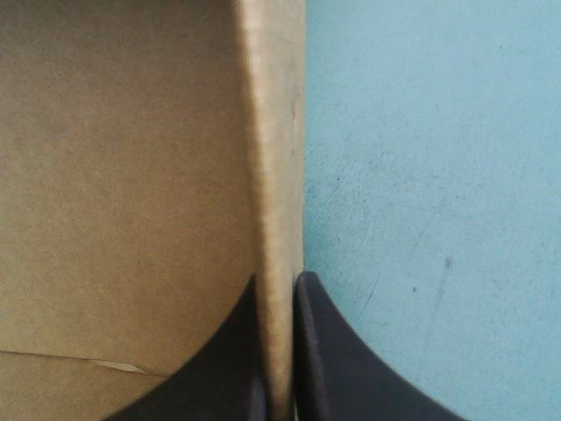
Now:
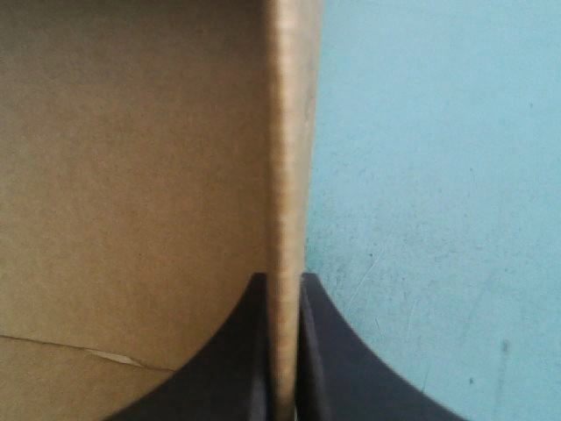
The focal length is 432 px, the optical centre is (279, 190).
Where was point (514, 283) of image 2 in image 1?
[463, 208]
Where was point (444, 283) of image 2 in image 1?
[400, 206]
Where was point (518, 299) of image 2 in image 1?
[465, 222]
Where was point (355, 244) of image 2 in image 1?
[324, 169]
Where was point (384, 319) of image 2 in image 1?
[343, 234]
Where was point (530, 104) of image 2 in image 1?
[501, 47]
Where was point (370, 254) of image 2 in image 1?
[336, 178]
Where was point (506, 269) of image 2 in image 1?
[457, 196]
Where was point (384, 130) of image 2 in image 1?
[360, 66]
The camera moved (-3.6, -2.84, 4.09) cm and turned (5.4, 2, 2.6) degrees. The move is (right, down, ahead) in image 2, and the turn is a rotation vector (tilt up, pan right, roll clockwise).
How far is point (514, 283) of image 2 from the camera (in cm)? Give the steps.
In image 1: (463, 208)
Lens distortion: small
Without the rotation = (463, 208) rotated by (-5.4, -2, -2.6) degrees = (448, 241)
Disparity in x = 448 - 514 = -66 px
Pixels from centre = 448 - 279 = 169 px
Depth = (focal length · move right - pixels from centre · move ahead) / disparity = (432 · (-3.6) - 169 · 4.09) / (-66) = (-1555.2 - 691.21) / (-66) = -2246.41 / (-66) = 34.0 cm
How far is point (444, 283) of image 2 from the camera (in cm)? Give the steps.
In image 1: (400, 206)
Lens distortion: small
Without the rotation = (400, 206) rotated by (-5.4, -2, -2.6) degrees = (386, 242)
Disparity in x = 386 - 444 = -58 px
Pixels from centre = 386 - 279 = 107 px
Depth = (focal length · move right - pixels from centre · move ahead) / disparity = (432 · (-3.6) - 107 · 4.09) / (-58) = (-1555.2 - 437.63) / (-58) = -1992.83 / (-58) = 34.4 cm
